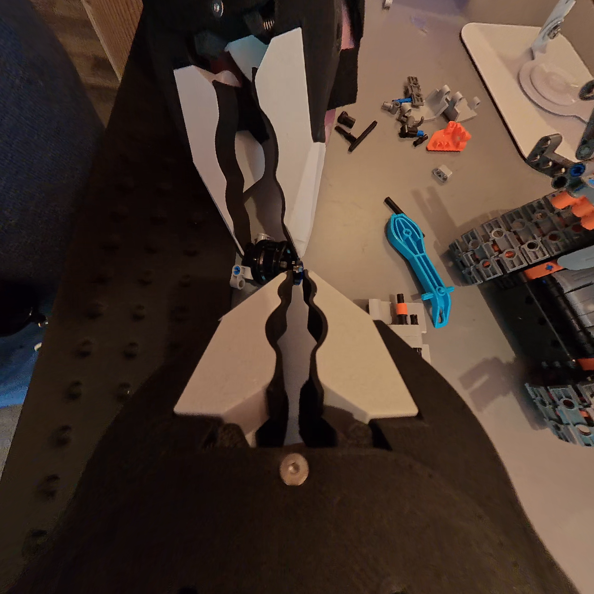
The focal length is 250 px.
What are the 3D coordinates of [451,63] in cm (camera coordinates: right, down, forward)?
(17.9, -27.1, 29.0)

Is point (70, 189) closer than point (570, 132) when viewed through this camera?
Yes

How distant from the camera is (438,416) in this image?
63mm

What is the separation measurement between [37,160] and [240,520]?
0.191 m

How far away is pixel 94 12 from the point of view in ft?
1.728

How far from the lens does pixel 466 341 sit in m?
0.195

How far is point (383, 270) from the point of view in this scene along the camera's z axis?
202mm

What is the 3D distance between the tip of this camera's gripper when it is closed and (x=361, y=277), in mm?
67

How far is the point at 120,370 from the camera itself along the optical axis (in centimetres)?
13.6

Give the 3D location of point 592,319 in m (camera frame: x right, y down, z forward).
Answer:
(0.192, 0.015, 0.162)

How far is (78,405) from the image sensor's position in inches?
5.08

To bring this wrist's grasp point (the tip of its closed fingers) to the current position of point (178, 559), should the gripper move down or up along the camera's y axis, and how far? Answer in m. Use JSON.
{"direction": "down", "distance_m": 0.056}

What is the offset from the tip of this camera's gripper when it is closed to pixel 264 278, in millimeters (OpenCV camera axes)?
(-21, 3, 4)

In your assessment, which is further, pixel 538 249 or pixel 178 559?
pixel 538 249

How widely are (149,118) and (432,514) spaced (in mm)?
258

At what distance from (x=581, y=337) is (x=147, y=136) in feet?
1.068

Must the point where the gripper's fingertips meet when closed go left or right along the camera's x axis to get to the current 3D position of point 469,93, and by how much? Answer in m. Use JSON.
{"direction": "right", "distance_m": 0.193}

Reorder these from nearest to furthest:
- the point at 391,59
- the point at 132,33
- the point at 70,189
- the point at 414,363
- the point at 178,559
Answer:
the point at 178,559, the point at 414,363, the point at 70,189, the point at 391,59, the point at 132,33

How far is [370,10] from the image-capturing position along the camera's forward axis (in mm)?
296

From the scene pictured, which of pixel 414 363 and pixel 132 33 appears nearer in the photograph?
pixel 414 363

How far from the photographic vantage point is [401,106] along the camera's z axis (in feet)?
0.822

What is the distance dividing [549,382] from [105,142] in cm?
36.1

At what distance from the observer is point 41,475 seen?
0.119 m

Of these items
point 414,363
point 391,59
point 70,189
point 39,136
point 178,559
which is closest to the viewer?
point 178,559

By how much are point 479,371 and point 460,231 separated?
0.394 ft

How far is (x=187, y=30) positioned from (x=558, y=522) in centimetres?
35.9

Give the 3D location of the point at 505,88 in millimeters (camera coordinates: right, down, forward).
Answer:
(239, -239, 286)
